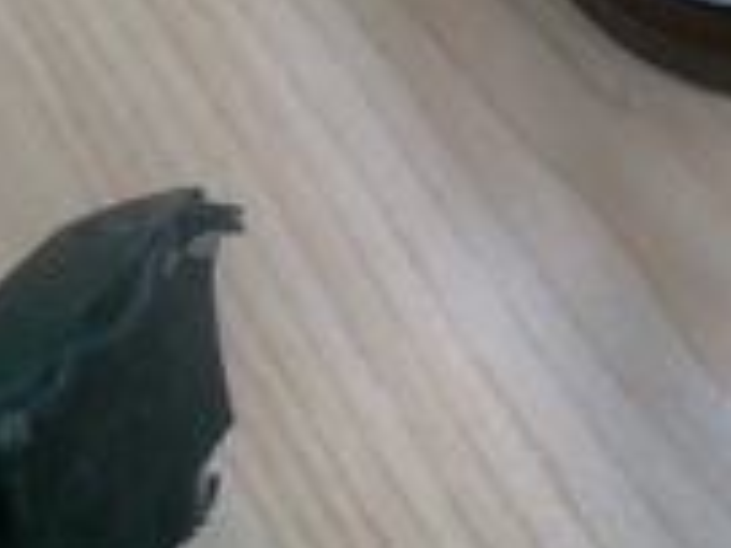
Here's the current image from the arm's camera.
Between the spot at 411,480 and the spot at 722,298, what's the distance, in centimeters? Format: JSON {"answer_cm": 5.4}
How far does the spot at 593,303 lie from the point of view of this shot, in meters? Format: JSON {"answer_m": 0.177}
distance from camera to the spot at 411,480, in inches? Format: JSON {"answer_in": 6.8}
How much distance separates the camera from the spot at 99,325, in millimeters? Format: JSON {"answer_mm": 76}
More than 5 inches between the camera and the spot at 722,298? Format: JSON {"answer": true}
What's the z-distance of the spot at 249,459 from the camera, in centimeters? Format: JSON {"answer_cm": 18.1}
